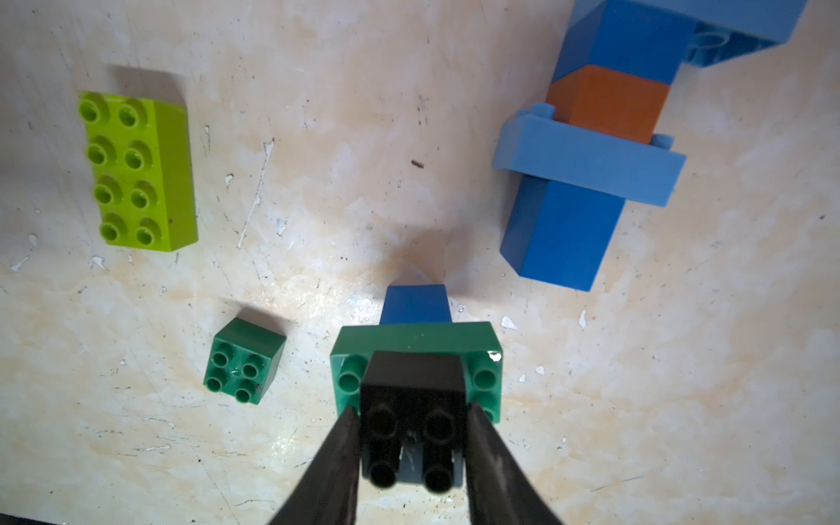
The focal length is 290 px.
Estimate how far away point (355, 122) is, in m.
0.14
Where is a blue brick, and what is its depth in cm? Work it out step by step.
Position in the image: (416, 304)
Edge pixels: (383, 305), (448, 303)
Size in pixels = √((448 − 383)² + (305 − 303)²) = 65 px
Physical size ≈ 3.1 cm
Depth = focal length × physical size / size in pixels = 290 × 3.1 / 65 = 13.8 cm
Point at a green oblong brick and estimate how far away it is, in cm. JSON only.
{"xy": [416, 339], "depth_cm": 10.9}
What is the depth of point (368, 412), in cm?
8.4
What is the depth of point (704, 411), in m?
0.18
